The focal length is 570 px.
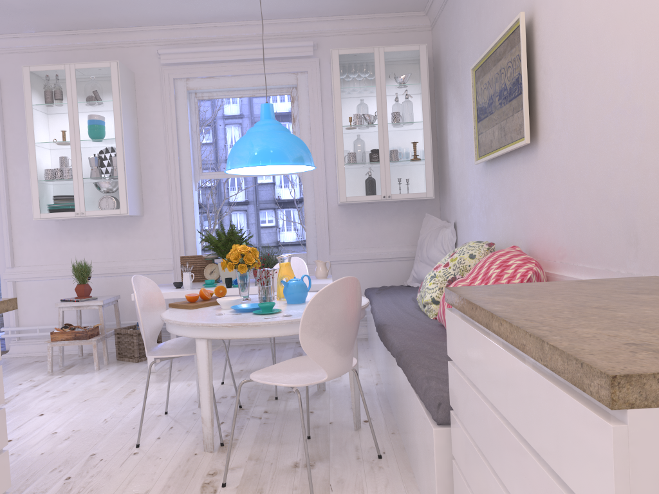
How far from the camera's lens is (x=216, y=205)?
8608 mm

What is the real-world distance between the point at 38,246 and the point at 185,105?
1.89m

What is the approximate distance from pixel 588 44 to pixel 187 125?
386 cm

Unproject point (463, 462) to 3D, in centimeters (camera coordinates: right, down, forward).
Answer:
(38, 62, 163)

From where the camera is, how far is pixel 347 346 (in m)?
2.32

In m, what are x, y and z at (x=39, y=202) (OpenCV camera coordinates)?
(-2.47, -0.38, 4.87)

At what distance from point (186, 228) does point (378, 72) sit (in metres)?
2.23

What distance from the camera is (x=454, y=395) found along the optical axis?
1.69 meters

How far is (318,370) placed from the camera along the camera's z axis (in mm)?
2477

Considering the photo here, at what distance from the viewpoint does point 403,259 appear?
5283 mm

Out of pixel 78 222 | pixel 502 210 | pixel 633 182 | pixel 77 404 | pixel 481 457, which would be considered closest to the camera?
pixel 481 457

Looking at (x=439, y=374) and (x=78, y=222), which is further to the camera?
(x=78, y=222)

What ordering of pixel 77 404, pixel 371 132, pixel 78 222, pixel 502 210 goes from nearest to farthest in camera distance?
pixel 502 210
pixel 77 404
pixel 371 132
pixel 78 222

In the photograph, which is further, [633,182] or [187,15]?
[187,15]

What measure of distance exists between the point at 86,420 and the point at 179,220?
2327 millimetres

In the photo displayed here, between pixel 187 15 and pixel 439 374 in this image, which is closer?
pixel 439 374

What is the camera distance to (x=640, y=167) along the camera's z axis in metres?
1.89

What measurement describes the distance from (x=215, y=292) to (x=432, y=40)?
3242 mm

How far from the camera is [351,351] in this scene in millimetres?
2367

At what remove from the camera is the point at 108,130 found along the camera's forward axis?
4848mm

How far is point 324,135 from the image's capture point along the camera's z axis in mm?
5248

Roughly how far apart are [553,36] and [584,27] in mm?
306

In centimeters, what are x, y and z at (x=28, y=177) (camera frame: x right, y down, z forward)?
(-277, -64, 526)
